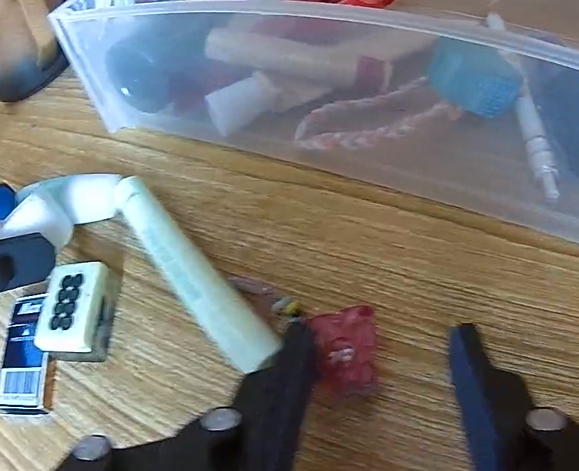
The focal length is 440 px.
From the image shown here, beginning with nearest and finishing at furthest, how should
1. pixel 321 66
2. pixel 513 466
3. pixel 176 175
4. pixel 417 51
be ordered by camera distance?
pixel 513 466
pixel 417 51
pixel 321 66
pixel 176 175

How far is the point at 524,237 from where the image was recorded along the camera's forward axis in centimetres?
13.9

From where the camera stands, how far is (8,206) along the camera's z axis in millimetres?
182

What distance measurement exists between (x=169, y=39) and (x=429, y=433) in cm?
15.9

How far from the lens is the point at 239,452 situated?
7.4 centimetres

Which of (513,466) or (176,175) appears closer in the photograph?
(513,466)

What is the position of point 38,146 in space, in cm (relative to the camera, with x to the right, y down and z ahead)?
(-16.7, -5.5, 25.0)

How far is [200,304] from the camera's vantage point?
13.7 centimetres

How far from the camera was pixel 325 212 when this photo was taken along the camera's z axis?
0.165m

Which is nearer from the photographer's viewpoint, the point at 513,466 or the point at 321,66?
the point at 513,466

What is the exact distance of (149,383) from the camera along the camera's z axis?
13.9 cm

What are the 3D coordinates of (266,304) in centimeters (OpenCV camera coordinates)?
(-0.8, 2.3, 14.7)

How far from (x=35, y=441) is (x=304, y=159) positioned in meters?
0.157

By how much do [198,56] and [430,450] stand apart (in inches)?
5.99

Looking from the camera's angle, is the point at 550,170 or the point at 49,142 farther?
the point at 49,142

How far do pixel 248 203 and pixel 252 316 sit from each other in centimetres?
5.9

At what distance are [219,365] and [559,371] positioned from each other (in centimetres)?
10.7

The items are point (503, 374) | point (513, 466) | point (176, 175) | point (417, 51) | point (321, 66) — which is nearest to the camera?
point (513, 466)

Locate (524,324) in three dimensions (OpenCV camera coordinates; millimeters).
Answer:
(72, 28, 121)

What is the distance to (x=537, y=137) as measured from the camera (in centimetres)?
10.7

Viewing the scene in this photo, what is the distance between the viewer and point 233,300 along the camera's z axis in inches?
5.30

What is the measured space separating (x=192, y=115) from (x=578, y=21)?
21.7 centimetres

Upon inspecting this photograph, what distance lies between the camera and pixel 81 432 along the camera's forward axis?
5.23 inches
